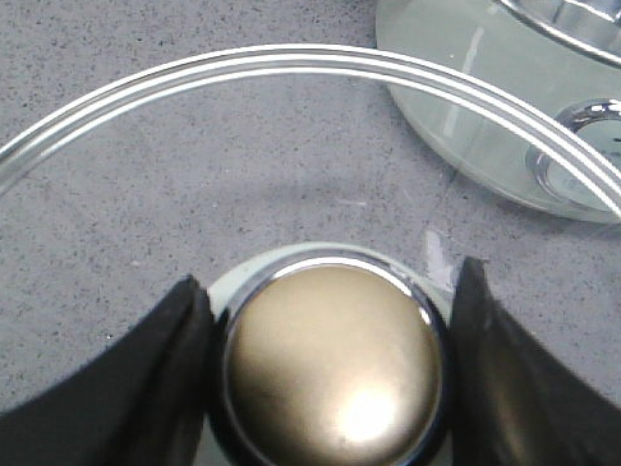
depth of pixel 104,309
Answer in inches. Round it. Tell me briefly. Answer: I'd estimate 13 inches.
Pixel 329,65: more than 10 inches from the lens or not? Answer: no
Estimate how far from the lens pixel 403,315 is. Answer in inches. Round it. Tell me briefly. Answer: Its depth is about 4 inches.
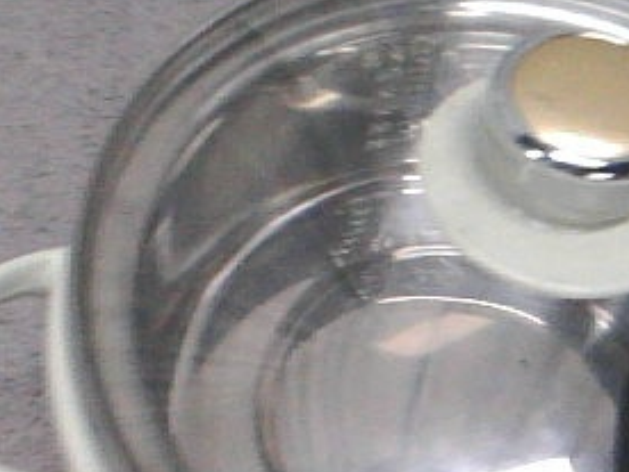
depth of pixel 219,160
Answer in inches. Round it. Tell me briefly. Answer: I'd estimate 13 inches.
Pixel 290,117: more than 7 inches from the lens or not? Answer: yes
Estimate how far from the lens pixel 117,391 is. Answer in inches. Round it. Tell me briefly. Answer: Its depth is about 10 inches.
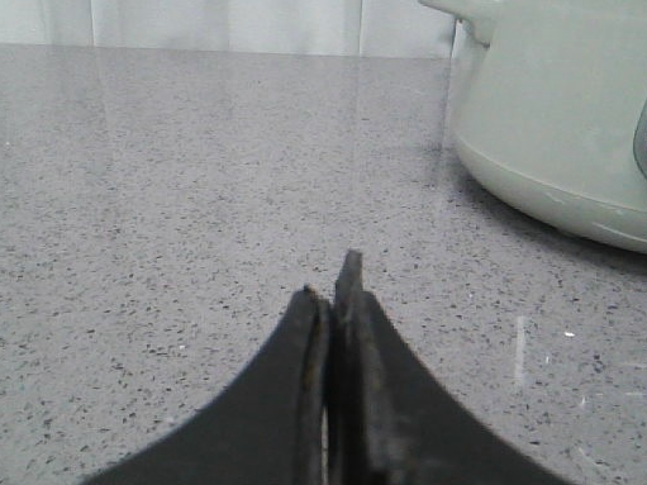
depth of pixel 467,288
Answer in inches. Round it. Tell me briefly. Answer: I'd estimate 12 inches.
Pixel 362,170: more than 8.7 inches from the lens or not? Answer: yes
Estimate how far from the lens pixel 288,186 is. Answer in inches. Round it. Tell me briefly. Answer: Its depth is about 15 inches.
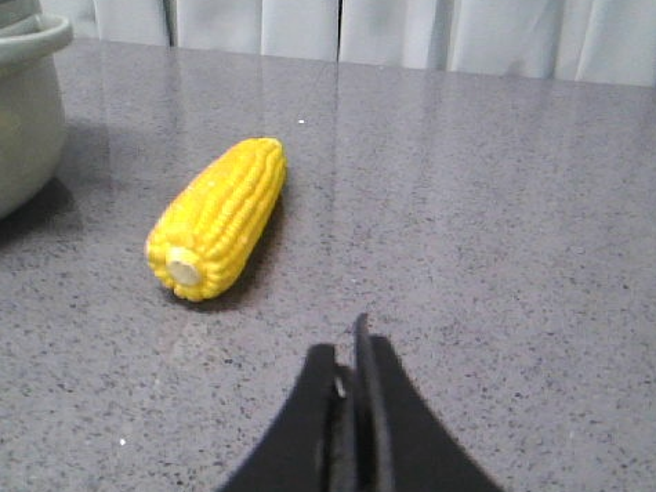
depth of pixel 560,155
Answer in inches. Round it. Tell me briefly. Answer: I'd estimate 22 inches.
Pixel 319,169: more than 40 inches from the lens or not? Answer: no
Estimate how far from the lens pixel 51,321 is. Answer in inches. Round it. Tell me briefly. Answer: Its depth is about 14 inches.
